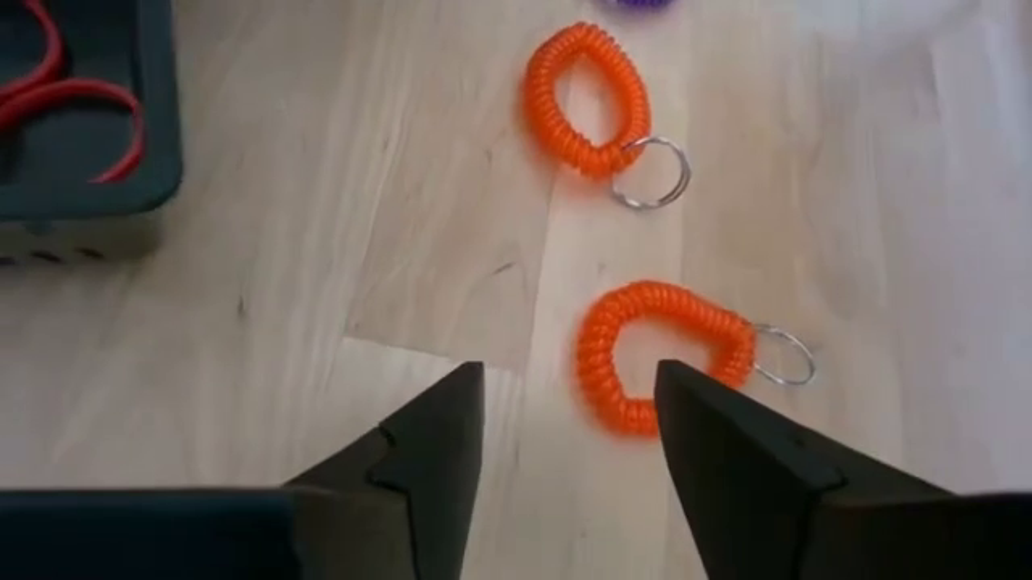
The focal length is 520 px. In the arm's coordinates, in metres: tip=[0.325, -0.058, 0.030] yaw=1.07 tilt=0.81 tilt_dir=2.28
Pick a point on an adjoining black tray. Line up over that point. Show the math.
Adjoining black tray: at (70, 218)
Where the gripper would land: (516, 404)
Gap right in the picture ≈ -0.082 m
Gap up in the picture ≈ 0.010 m
Picture right, in the arm's axes = (cos(yaw), sin(yaw)) = (cos(1.07), sin(1.07)) = (0.480, 0.877)
Picture up, in the arm's axes = (-sin(yaw), cos(yaw)) = (-0.877, 0.480)
Move = gap right × picture right + gap up × picture up = -0.082 × (0.480, 0.877) + 0.010 × (-0.877, 0.480) = (-0.048, -0.067) m
New position = tip + move = (0.325, -0.058) + (-0.048, -0.067) = (0.277, -0.125) m
Distance to move = √((-0.048)² + (-0.067)²) = 0.082 m
Lined up before the move (within 0.02 m)? 0.082 ≥ 0.02, so no
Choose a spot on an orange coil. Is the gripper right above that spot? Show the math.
Orange coil: at (578, 41)
Where the gripper would land: (516, 404)
Gap right in the picture ≈ 0.015 m
Gap up in the picture ≈ 0.116 m
Picture right, in the arm's axes = (cos(yaw), sin(yaw)) = (cos(1.07), sin(1.07)) = (0.480, 0.877)
Picture up, in the arm's axes = (-sin(yaw), cos(yaw)) = (-0.877, 0.480)
Move = gap right × picture right + gap up × picture up = 0.015 × (0.480, 0.877) + 0.116 × (-0.877, 0.480) = (-0.095, 0.069) m
New position = tip + move = (0.325, -0.058) + (-0.095, 0.069) = (0.230, 0.011) m
Distance to move = √((-0.095)² + 0.069²) = 0.117 m
Lined up (within 0.02 m)? 0.117 ≥ 0.02, so no
